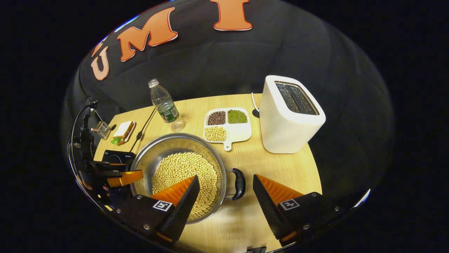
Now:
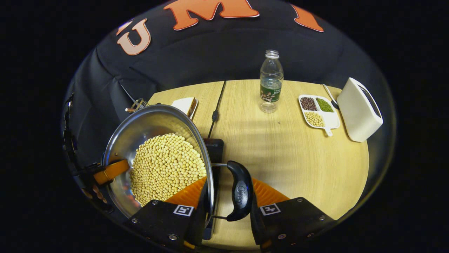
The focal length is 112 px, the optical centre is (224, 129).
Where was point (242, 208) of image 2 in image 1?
on the gripper
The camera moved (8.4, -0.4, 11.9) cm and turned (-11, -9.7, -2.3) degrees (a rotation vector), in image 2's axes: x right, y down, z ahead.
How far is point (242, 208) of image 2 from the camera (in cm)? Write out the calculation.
In image 1: it moves with the camera, so can't triangulate
Depth ≈ 7.7 cm
